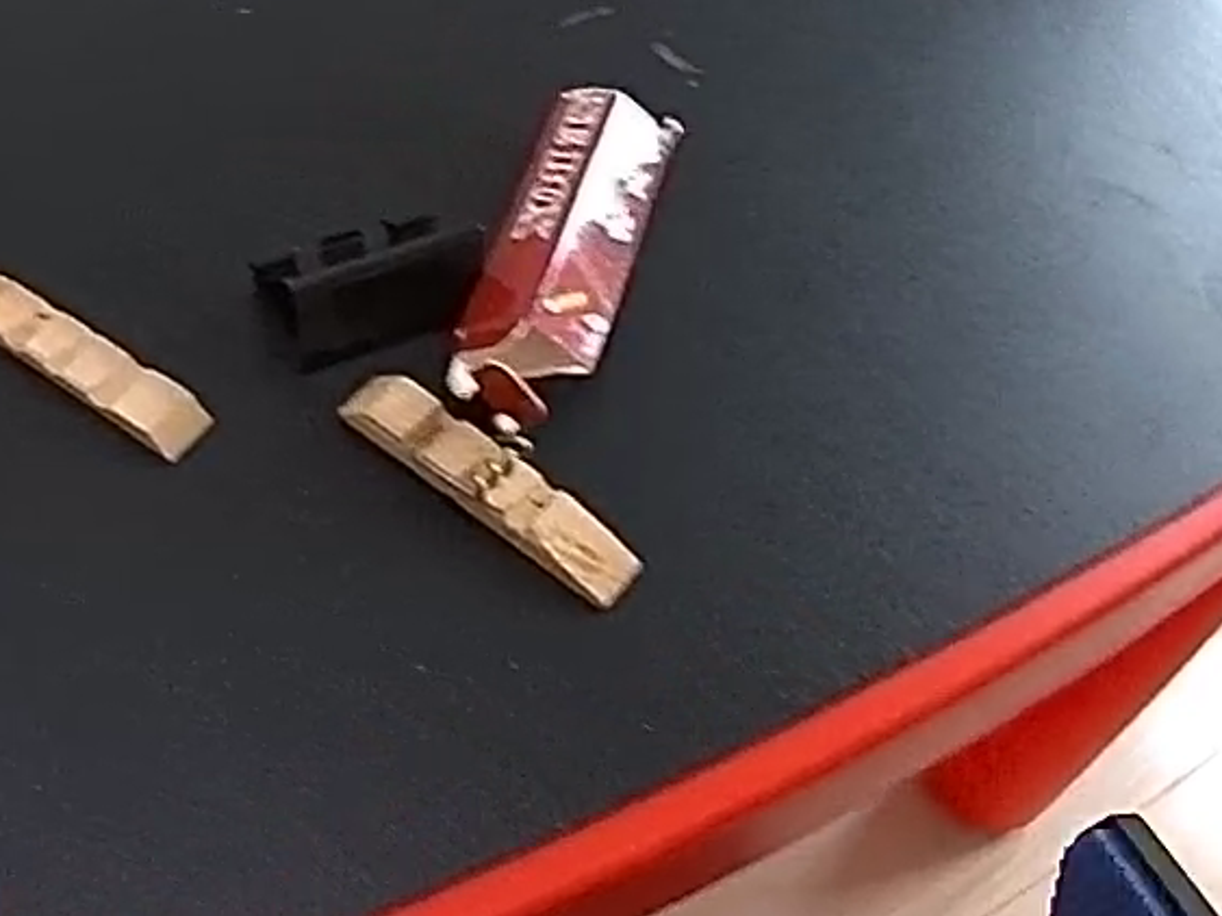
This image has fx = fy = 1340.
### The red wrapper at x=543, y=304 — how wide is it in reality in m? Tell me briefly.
Probably around 0.027 metres.

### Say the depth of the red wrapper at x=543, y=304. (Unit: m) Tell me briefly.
About 0.244 metres.

